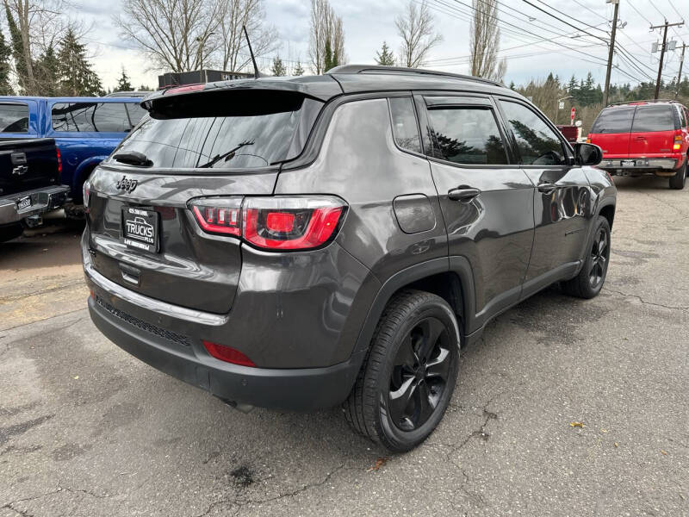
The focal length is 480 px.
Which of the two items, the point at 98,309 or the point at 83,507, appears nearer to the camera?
the point at 83,507

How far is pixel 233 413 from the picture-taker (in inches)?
106

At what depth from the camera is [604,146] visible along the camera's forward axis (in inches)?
445

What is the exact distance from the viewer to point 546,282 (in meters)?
3.46

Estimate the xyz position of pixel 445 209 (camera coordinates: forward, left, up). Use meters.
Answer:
(2.31, -0.49, 0.23)

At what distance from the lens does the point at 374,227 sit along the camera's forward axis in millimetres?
1939

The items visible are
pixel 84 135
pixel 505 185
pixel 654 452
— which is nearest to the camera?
pixel 654 452

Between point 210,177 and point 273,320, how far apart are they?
630 millimetres

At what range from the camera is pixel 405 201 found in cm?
209

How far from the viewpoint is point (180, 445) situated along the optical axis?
240 cm

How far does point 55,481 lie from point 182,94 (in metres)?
1.87

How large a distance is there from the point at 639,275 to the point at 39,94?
70.9ft

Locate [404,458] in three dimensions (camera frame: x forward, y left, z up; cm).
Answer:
(231, -29, -96)

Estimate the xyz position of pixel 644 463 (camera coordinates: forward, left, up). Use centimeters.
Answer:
(223, -139, -95)

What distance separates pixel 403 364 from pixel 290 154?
111 cm

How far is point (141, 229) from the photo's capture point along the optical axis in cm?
212

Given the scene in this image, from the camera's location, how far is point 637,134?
35.9 feet

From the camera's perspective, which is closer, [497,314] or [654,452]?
[654,452]

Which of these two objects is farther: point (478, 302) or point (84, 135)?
point (84, 135)

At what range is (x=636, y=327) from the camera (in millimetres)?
3773

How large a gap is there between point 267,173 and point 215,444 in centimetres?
143

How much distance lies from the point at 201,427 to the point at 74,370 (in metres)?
1.21

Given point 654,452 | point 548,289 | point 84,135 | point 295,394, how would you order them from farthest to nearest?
point 84,135, point 548,289, point 654,452, point 295,394
